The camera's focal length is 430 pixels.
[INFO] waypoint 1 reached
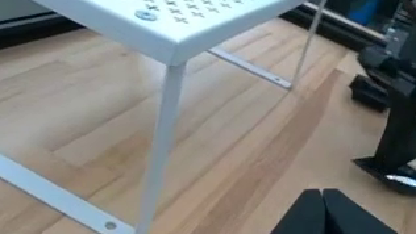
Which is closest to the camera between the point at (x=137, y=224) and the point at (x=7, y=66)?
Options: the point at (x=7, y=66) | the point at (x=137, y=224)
the point at (x=137, y=224)
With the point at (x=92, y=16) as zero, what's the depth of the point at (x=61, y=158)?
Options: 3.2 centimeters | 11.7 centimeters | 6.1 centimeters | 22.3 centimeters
11.7 centimeters
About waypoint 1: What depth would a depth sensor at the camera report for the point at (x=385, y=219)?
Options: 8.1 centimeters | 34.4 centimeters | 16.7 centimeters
34.4 centimeters
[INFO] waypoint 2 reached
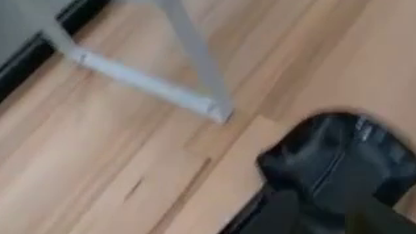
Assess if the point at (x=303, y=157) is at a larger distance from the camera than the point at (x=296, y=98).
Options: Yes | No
No
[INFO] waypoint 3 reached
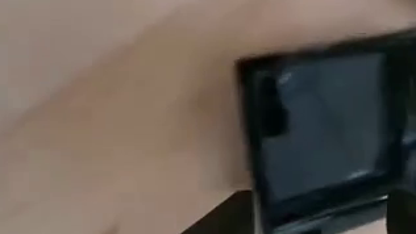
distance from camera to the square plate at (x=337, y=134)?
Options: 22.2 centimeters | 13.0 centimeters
13.0 centimeters
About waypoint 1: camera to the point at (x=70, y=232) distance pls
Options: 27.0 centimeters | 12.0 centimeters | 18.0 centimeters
27.0 centimeters
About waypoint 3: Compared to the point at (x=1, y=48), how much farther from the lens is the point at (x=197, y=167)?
2.0 centimeters
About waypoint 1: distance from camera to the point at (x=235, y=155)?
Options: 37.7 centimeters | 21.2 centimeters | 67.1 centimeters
37.7 centimeters
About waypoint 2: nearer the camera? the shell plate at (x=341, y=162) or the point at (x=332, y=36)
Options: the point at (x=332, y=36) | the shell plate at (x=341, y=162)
the shell plate at (x=341, y=162)
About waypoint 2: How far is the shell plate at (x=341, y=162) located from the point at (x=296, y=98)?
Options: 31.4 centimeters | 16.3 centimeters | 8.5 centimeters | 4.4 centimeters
8.5 centimeters
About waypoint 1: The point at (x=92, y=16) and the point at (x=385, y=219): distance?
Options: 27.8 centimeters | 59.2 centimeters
27.8 centimeters
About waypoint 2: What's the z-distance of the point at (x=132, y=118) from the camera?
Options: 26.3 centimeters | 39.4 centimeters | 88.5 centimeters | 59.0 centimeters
39.4 centimeters
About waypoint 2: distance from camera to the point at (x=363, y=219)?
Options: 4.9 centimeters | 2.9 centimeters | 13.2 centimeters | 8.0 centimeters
8.0 centimeters
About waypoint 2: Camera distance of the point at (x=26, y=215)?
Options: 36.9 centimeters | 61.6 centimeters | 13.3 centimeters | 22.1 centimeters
36.9 centimeters
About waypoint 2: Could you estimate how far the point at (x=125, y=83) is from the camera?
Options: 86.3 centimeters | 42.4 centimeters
42.4 centimeters
